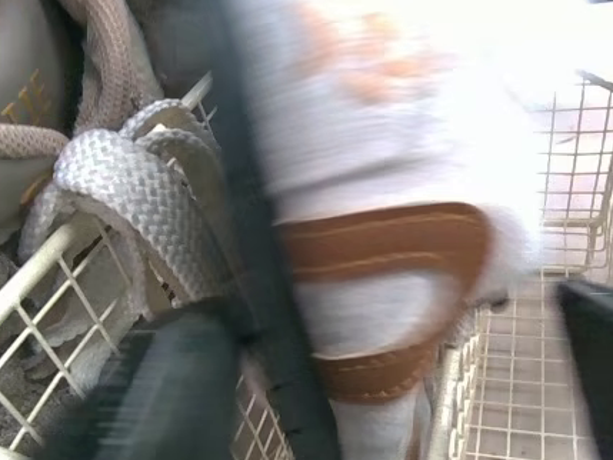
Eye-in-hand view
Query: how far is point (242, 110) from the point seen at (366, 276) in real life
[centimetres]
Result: 3 cm.
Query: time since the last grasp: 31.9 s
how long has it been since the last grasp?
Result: 31.9 s
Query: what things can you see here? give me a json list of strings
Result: ["cream wire baskets", "blurry white item with brown trim", "grey woven straps", "dark gripper parts"]
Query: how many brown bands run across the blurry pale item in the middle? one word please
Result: two
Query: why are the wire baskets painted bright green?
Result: they're not green, they're cream
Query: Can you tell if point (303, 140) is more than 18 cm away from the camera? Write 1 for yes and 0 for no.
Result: 0
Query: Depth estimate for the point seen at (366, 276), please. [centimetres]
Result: 8 cm.
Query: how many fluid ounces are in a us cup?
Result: 8 fluid ounces
